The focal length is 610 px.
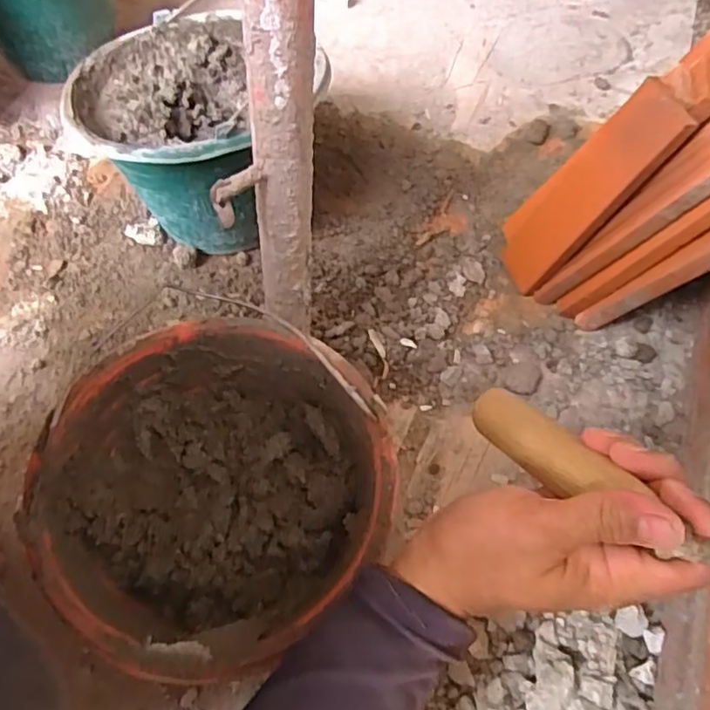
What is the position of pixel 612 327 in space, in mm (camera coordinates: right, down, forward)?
(281, -29, 678)

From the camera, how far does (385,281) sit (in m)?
0.702

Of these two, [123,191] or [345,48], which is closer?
[123,191]

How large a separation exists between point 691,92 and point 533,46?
499 millimetres

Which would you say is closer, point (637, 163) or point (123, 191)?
point (637, 163)

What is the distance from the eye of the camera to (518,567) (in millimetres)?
254

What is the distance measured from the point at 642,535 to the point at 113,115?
63.5cm

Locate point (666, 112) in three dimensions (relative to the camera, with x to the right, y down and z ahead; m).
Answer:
(0.267, -0.207, 0.543)

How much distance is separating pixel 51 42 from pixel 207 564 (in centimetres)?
81.6

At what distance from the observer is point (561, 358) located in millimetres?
654

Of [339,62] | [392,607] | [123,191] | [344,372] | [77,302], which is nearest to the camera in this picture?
[392,607]

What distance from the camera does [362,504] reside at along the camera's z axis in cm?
42.9

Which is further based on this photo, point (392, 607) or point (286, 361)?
point (286, 361)

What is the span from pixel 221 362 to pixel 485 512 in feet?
0.917

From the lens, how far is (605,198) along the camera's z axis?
60.5 cm

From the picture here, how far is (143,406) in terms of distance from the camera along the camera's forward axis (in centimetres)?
47.4

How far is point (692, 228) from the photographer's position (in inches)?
21.93

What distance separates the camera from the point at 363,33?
1.017 m

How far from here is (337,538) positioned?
1.441 feet

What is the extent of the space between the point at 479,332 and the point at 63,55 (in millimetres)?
732

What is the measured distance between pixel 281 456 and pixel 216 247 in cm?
34.3

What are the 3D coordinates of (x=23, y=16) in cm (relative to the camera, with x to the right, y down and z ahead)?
(-45.0, -45.8, 83.0)

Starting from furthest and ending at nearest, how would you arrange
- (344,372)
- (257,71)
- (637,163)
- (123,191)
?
1. (123,191)
2. (637,163)
3. (344,372)
4. (257,71)
